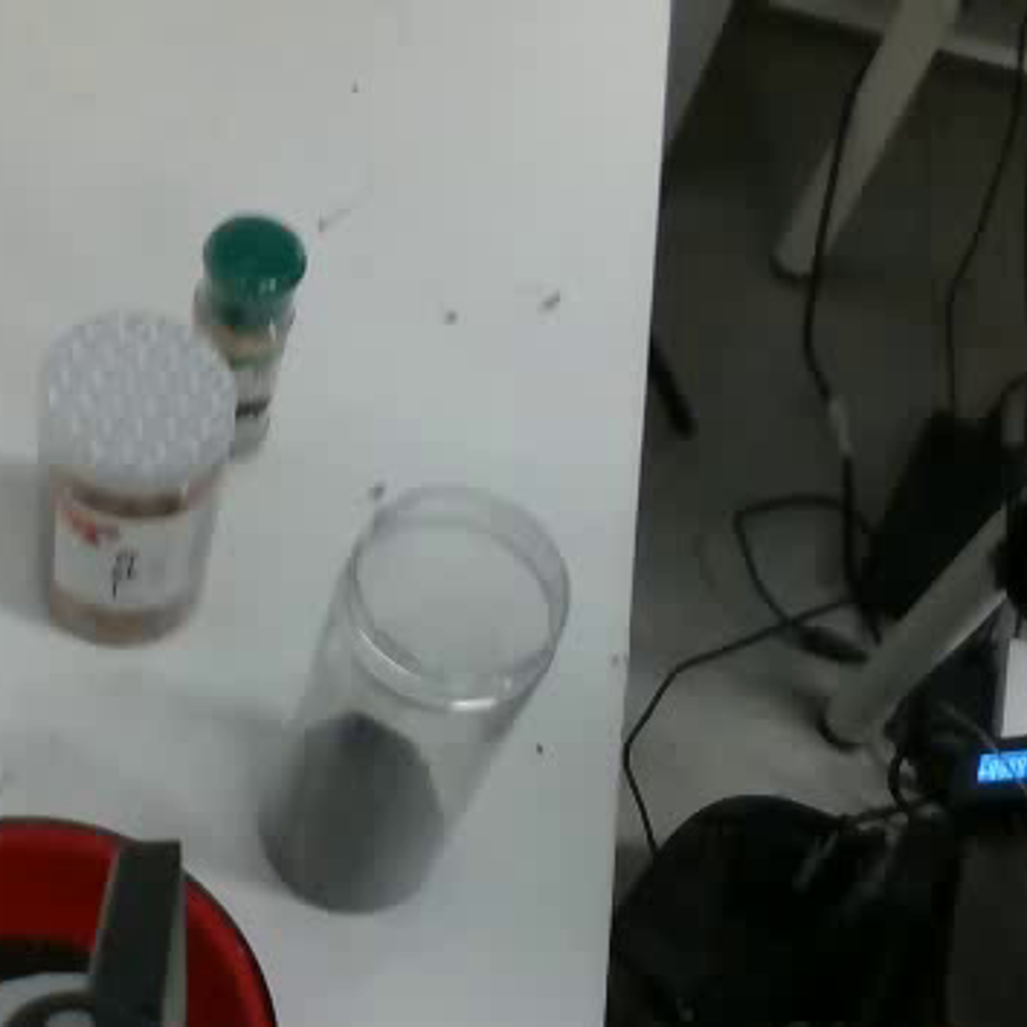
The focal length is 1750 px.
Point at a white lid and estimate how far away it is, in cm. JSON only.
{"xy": [137, 398], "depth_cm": 56.2}
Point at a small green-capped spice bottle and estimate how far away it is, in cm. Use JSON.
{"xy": [253, 253], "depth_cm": 61.8}
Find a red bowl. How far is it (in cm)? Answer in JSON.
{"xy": [21, 883], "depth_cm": 56.3}
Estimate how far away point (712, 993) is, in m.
1.035
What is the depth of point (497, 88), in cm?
81.3
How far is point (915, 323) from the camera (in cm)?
148.3
